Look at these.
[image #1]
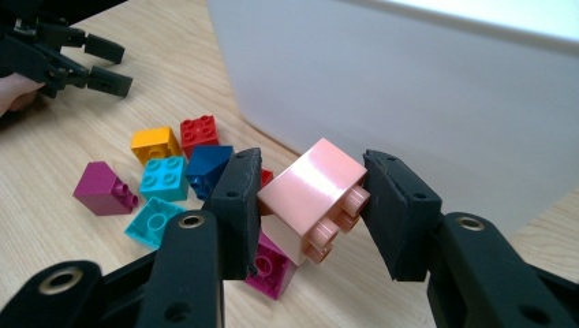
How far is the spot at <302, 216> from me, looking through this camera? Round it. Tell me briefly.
9 cm from the camera.
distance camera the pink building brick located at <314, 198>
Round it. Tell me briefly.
9 cm or so.
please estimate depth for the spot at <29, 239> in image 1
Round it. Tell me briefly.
Close to 23 cm.
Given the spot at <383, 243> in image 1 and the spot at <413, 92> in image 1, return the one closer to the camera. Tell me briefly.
It's the spot at <383, 243> in image 1.
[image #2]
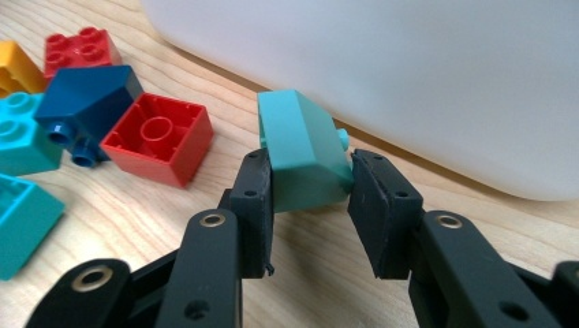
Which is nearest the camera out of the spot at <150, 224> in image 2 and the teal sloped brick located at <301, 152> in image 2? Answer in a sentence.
The teal sloped brick located at <301, 152> in image 2 is in front.
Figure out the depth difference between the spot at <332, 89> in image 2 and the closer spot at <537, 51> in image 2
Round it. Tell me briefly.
About 5 cm further away.
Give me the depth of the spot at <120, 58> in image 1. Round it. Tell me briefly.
About 38 cm.
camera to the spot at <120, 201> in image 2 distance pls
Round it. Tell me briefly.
I'd estimate 13 cm.
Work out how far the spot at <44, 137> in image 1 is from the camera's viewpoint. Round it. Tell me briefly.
Depth: 30 cm.
